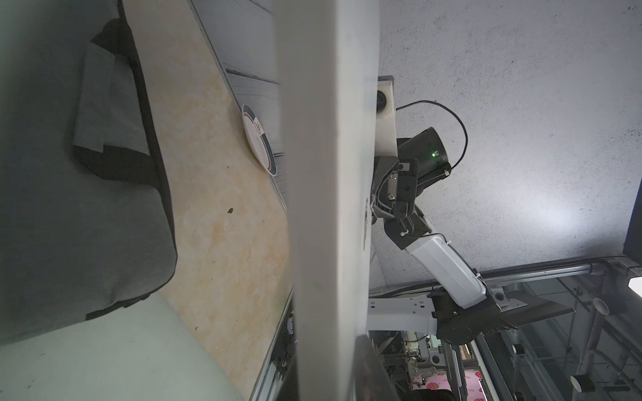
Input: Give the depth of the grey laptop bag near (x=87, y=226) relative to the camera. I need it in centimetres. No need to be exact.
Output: Approximately 21 cm.
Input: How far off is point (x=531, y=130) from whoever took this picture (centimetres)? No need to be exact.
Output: Close to 58 cm.
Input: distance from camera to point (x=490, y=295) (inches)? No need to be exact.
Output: 16 in from the camera.
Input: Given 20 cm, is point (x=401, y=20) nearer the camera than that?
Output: no
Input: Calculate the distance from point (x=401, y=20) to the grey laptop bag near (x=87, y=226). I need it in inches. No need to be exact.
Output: About 26 in apart.
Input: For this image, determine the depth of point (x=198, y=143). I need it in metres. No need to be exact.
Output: The depth is 0.42 m.
